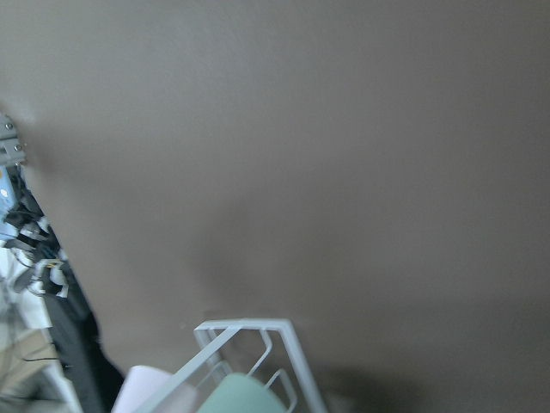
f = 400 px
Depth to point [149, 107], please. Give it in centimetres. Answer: About 40.9 centimetres
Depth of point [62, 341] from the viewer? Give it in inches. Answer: About 24.8 inches
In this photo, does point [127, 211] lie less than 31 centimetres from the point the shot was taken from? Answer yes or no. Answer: No
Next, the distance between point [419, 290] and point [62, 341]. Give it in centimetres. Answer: About 57.5 centimetres
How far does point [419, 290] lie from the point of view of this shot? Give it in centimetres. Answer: About 29.5 centimetres
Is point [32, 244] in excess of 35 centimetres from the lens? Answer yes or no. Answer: Yes
